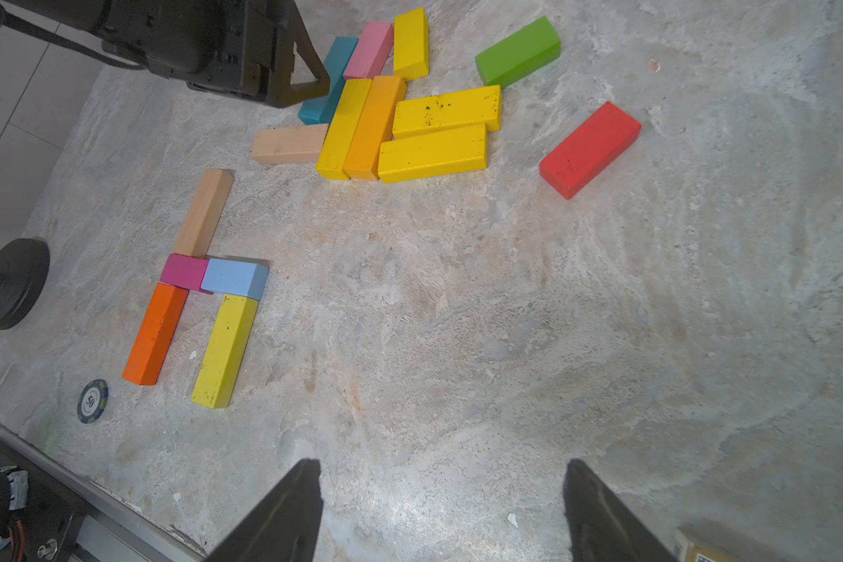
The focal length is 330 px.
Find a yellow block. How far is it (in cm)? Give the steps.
Position in the image: (237, 309)
Opposite edges: (207, 346), (242, 356)
Apparent span = sqrt((242 - 207)^2 + (356 - 346)^2) = 36 px
Actual span: about 3.2 cm
Depth = focal length * actual span / apparent span = 330 * 3.2 / 36 = 29.3 cm
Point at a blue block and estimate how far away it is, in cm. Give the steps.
Position in the image: (319, 108)
Opposite edges: (311, 124), (351, 37)
Apparent span = sqrt((351 - 311)^2 + (124 - 37)^2) = 96 px
Actual span: about 9.5 cm
Depth = focal length * actual span / apparent span = 330 * 9.5 / 96 = 32.7 cm
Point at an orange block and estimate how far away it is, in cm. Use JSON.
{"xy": [152, 343], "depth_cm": 31.3}
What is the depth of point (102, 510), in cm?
29.3
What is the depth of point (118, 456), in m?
0.31
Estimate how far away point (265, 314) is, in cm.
29.8
